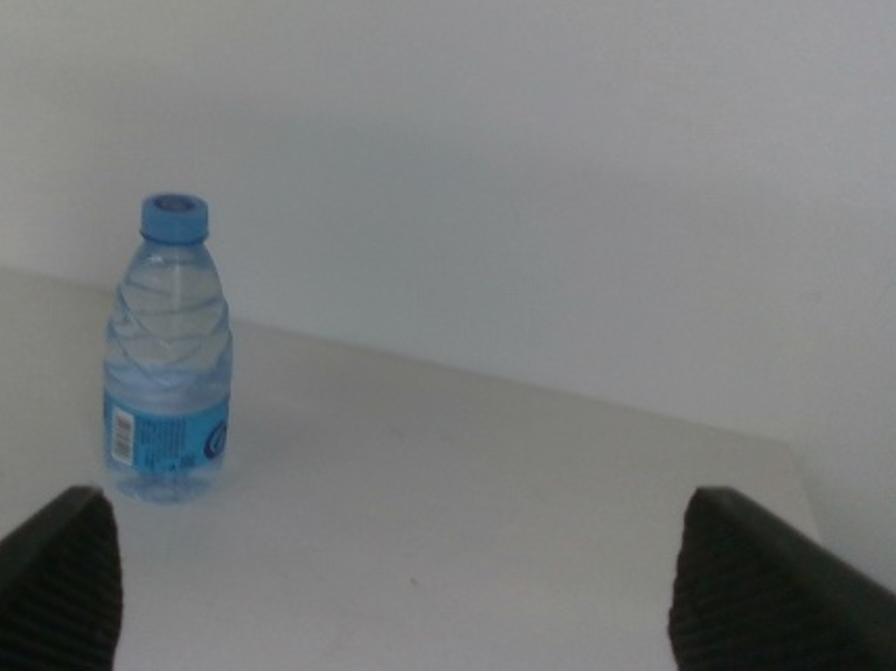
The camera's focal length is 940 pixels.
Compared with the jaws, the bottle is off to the left.
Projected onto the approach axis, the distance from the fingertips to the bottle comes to 315 millimetres.
